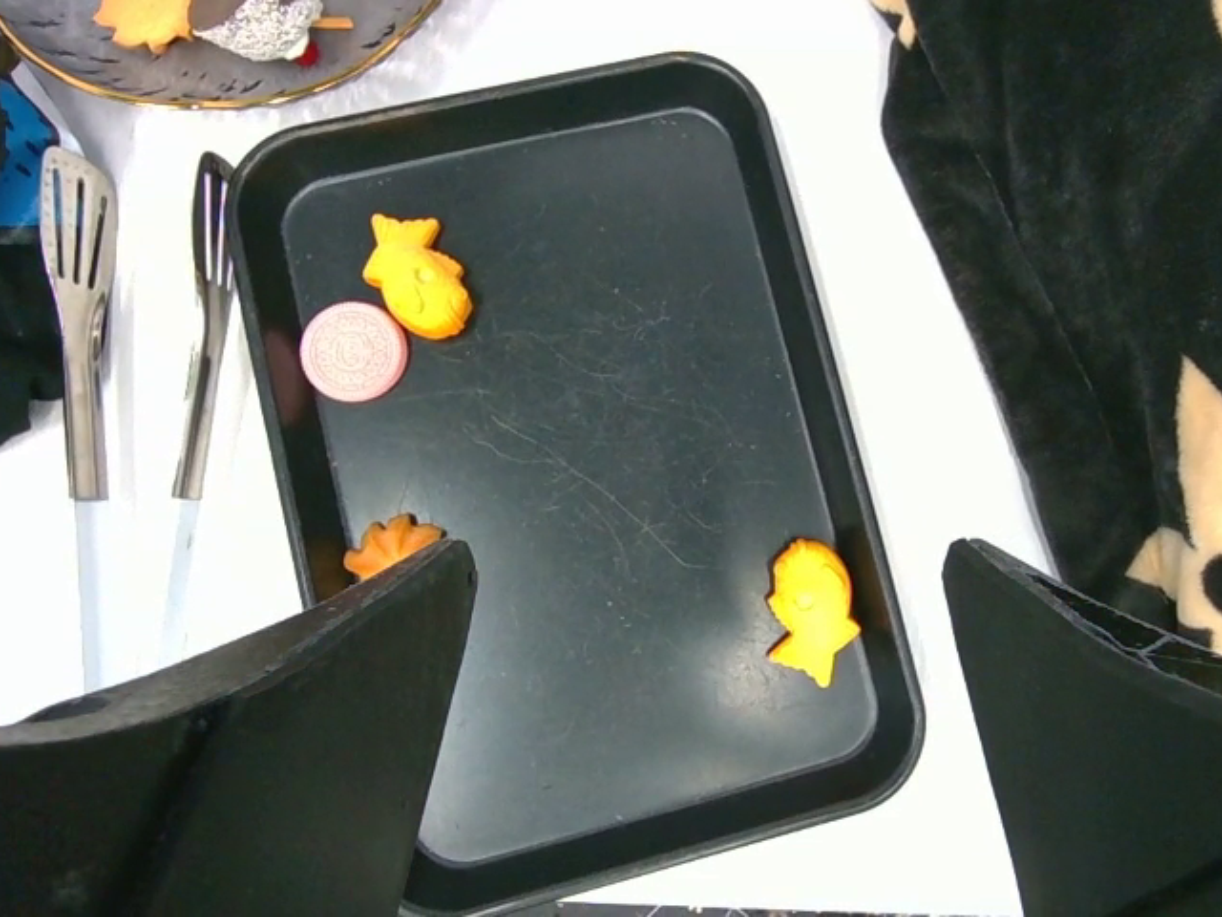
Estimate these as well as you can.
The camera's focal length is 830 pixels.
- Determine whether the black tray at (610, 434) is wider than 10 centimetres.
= yes
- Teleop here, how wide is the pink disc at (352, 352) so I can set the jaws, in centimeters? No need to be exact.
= 5
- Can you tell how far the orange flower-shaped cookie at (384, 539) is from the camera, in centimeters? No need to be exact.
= 36
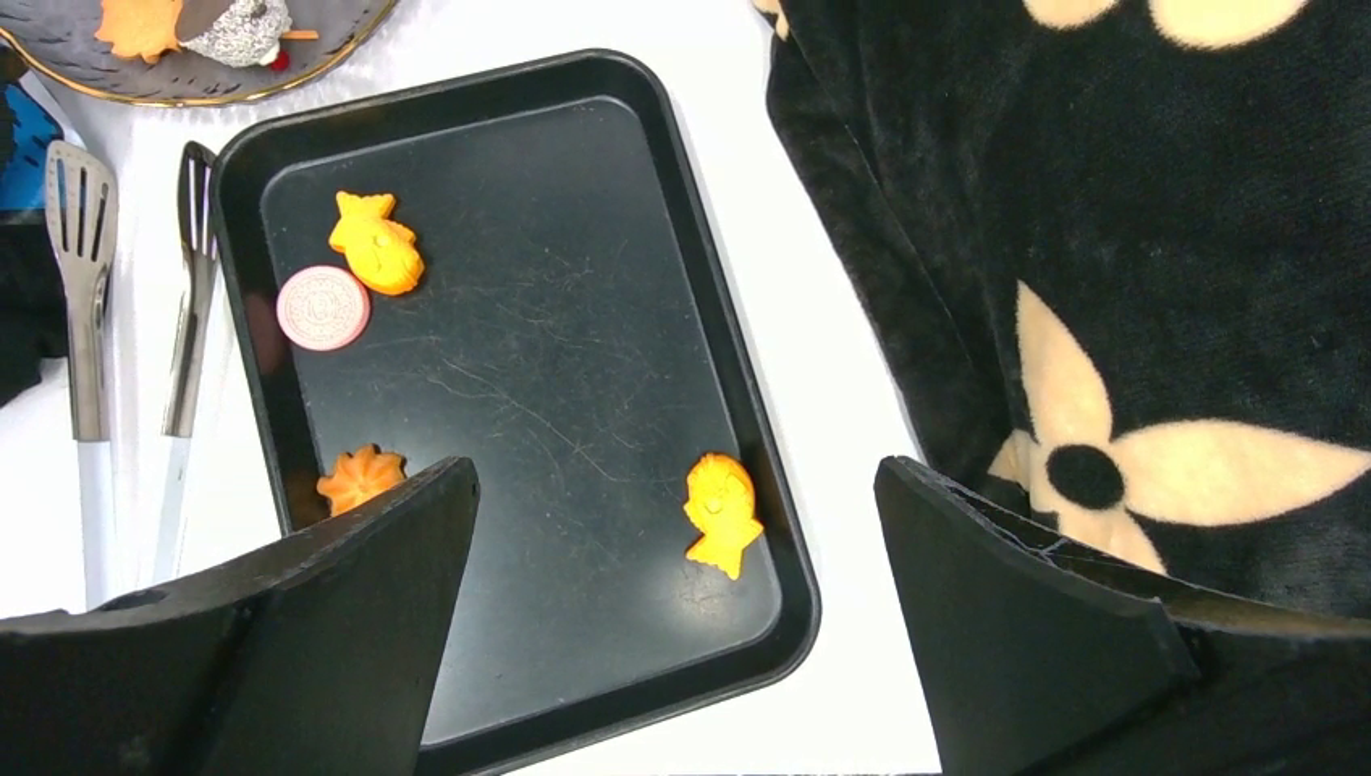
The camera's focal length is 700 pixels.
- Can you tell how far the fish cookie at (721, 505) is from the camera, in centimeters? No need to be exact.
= 36
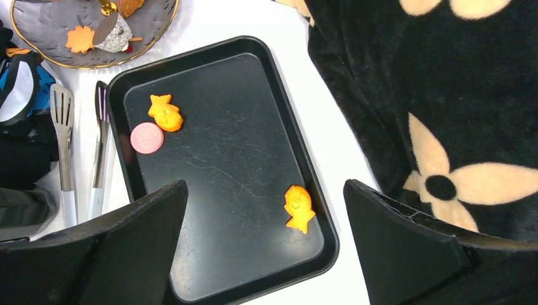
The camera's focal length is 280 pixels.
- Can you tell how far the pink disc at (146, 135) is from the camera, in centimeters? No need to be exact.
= 39
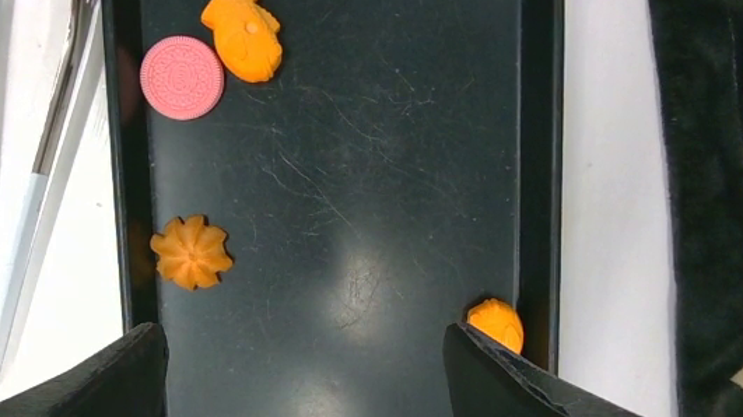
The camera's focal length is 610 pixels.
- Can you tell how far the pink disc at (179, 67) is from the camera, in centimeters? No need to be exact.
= 33
